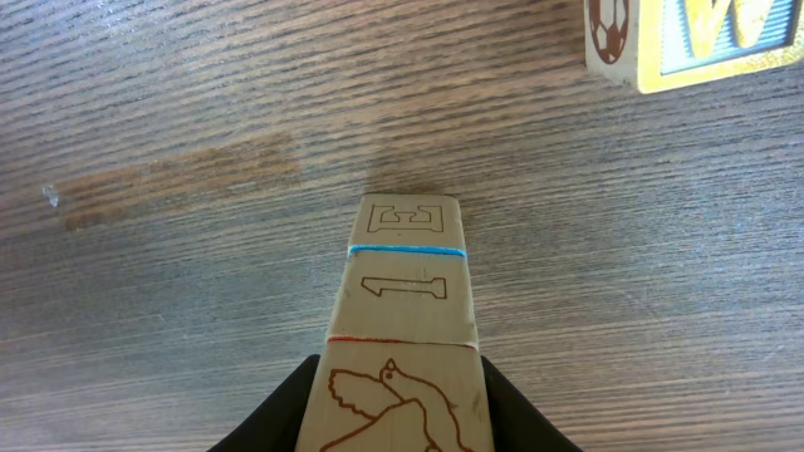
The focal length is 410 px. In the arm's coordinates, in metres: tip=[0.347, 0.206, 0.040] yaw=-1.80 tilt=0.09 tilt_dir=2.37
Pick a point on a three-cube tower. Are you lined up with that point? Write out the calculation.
Three-cube tower: pixel (405, 283)
Where the gripper would land: (406, 254)
Error right in the image ~ 0.002 m
Error up in the image ~ 0.020 m (measured in the arm's xy plane; from this camera angle, the point appears below the landing spot)
Image right, in the arm's axes = (cos(yaw), sin(yaw)) = (cos(-1.80), sin(-1.80)) = (-0.227, -0.974)
Image up, in the arm's axes = (-sin(yaw), cos(yaw)) = (0.974, -0.227)
Move = error right * image right + error up * image up = 0.002 * (-0.227, -0.974) + 0.020 * (0.974, -0.227) = (0.019, -0.006) m
Goal = tip + move = (0.347, 0.206) + (0.019, -0.006) = (0.366, 0.200) m
Length of the move = sqrt(0.019**2 + (-0.006)**2) = 0.01992 m
Lined up (within 0.02 m)? 0.01992 < 0.02, so yes
